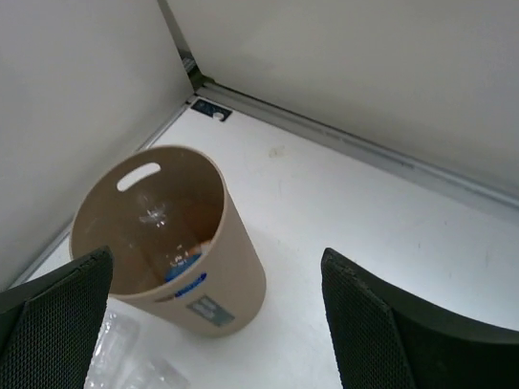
Do you need to move left to be aligned with the tan round bin at x=215, y=297? -> yes
Guess how far the tan round bin at x=215, y=297 is from the lens. -> I'd estimate 17.0 inches.
